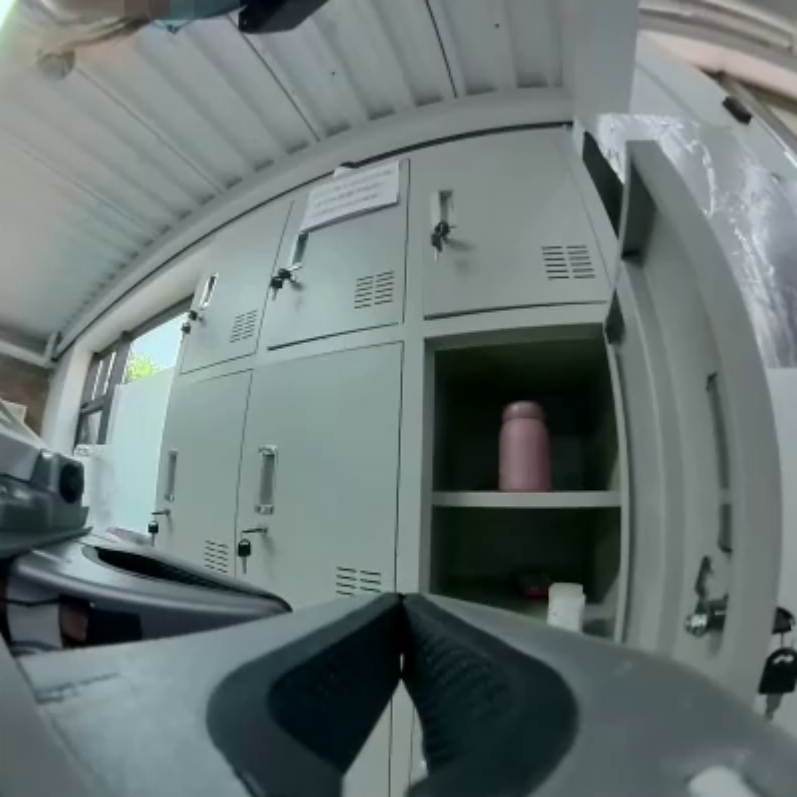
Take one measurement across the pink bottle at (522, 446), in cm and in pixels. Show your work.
Physical size ≈ 7.3 cm
Opposite edges: (499, 446), (549, 446)
Apparent size = 549 - 499 = 50 px
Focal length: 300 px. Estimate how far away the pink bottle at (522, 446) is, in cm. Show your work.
Depth = focal length × physical size / apparent size = 300 × 7.3 / 50 = 43.8 cm
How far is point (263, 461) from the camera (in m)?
0.467
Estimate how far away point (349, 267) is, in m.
0.483
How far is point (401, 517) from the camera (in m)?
0.379
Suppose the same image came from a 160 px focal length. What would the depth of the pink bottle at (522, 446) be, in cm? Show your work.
Depth = focal length × physical size / apparent size = 160 × 7.3 / 50 = 23.4 cm
